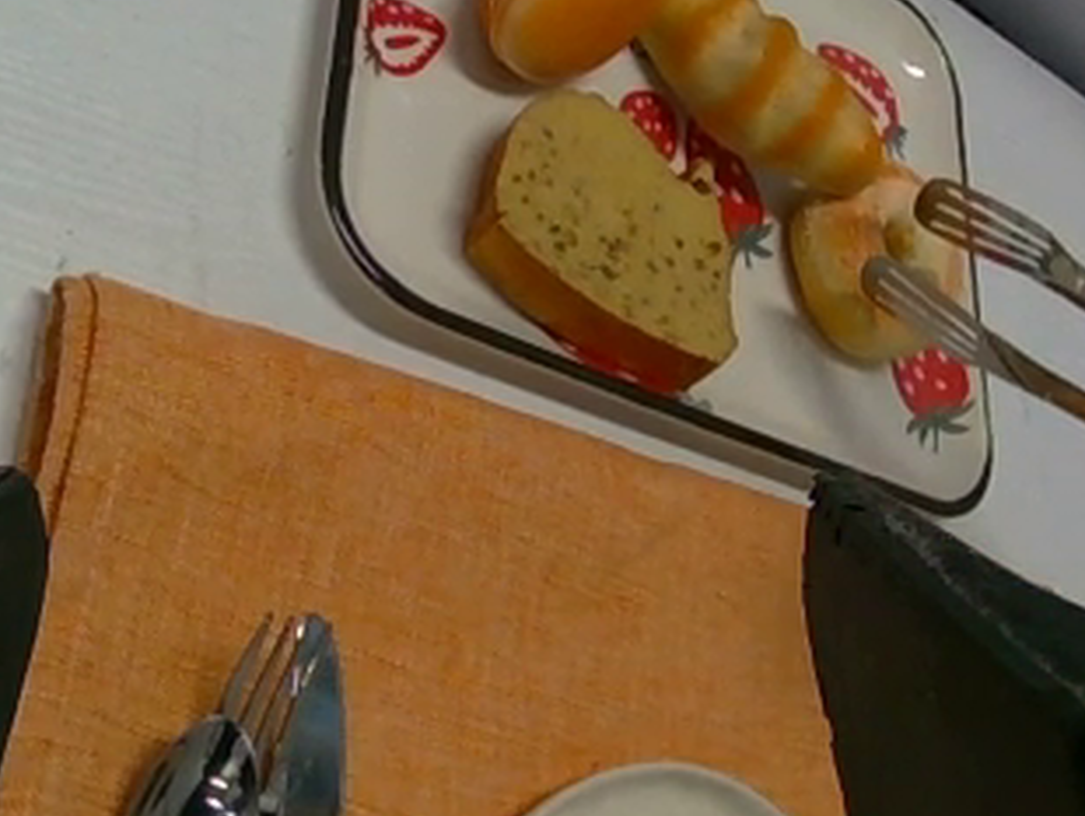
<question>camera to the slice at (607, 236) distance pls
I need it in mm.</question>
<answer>471mm, roughly.</answer>
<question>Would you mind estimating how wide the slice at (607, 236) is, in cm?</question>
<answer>My estimate is 11.2cm.</answer>
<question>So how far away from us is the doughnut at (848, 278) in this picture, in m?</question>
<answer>The camera is 0.559m from the doughnut at (848, 278).</answer>
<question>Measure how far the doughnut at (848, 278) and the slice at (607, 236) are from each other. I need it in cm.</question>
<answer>14.0cm</answer>
